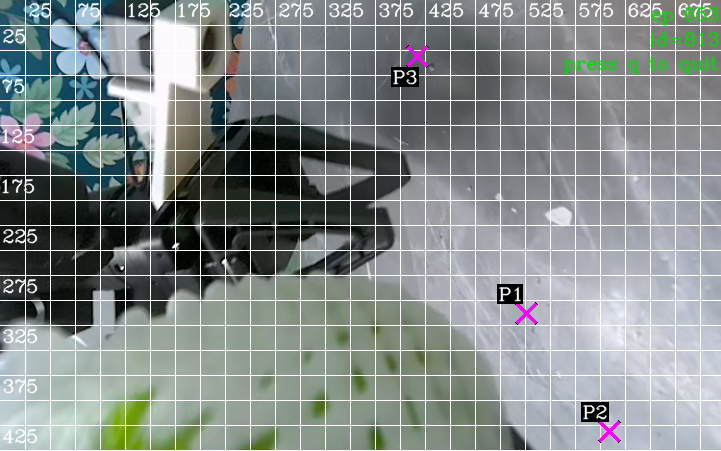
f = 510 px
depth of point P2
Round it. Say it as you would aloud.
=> Twenty-five centimetres
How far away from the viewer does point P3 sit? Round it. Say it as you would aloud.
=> Thirty-four centimetres
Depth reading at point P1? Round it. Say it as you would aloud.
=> Twenty-eight centimetres
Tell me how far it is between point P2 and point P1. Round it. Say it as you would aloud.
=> Six centimetres
